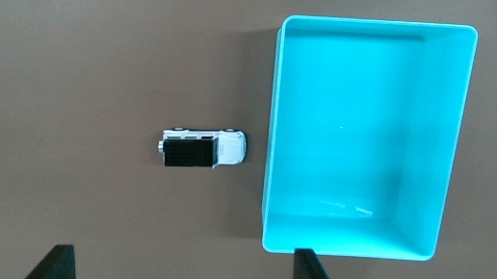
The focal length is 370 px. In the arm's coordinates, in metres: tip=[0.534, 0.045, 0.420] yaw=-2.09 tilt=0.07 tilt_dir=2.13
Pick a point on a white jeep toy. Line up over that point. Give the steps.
White jeep toy: pixel (202, 148)
Spot straight below the gripper: (212, 108)
Gap right in the image ≈ -0.013 m
Gap up in the image ≈ -0.051 m
Image right, in the arm's axes = (cos(yaw), sin(yaw)) = (cos(-2.09), sin(-2.09)) = (-0.496, -0.868)
Image up, in the arm's axes = (-sin(yaw), cos(yaw)) = (0.868, -0.496)
Move = gap right * image right + gap up * image up = -0.013 * (-0.496, -0.868) + (-0.051) * (0.868, -0.496) = (-0.038, 0.037) m
New position = tip + move = (0.534, 0.045) + (-0.038, 0.037) = (0.496, 0.082) m
Length of the move = sqrt((-0.038)^2 + 0.037^2) = 0.053 m
Lined up already (within 0.02 m)? 0.053 >= 0.02, so no
